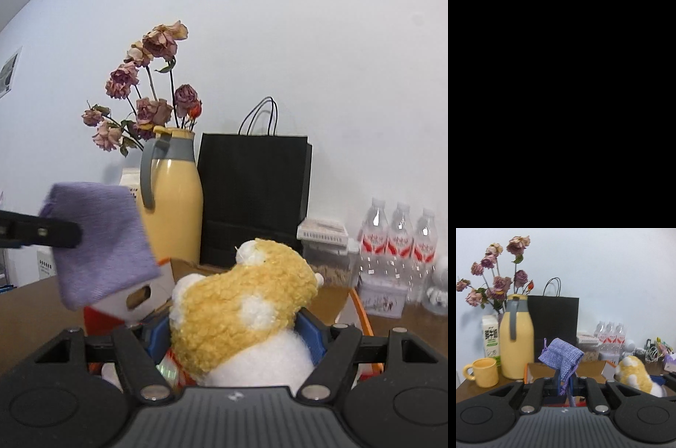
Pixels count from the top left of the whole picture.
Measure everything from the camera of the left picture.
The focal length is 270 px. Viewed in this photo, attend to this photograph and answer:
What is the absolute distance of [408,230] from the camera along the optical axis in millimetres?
513

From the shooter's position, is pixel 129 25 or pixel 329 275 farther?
pixel 129 25

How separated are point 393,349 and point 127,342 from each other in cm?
8.5

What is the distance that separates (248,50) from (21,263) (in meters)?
1.57

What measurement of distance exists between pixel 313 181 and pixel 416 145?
0.911ft

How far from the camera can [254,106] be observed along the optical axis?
2.151ft

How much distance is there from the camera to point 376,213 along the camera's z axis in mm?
543

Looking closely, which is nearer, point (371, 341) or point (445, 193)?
point (371, 341)

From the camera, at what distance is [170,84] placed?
0.75 meters

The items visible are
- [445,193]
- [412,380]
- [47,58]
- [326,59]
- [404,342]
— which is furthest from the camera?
[47,58]

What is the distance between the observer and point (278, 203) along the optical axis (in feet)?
1.79

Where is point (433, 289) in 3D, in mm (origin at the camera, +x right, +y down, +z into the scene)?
(485, 141, 484)

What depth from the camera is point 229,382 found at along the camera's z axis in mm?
94

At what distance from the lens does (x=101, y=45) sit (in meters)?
0.86

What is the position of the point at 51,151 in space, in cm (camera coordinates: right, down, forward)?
(-78.2, -34.5, 103.1)

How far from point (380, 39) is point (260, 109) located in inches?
15.20

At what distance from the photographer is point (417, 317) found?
1.444ft

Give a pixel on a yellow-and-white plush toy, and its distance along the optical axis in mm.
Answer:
[236, 313], 110 mm
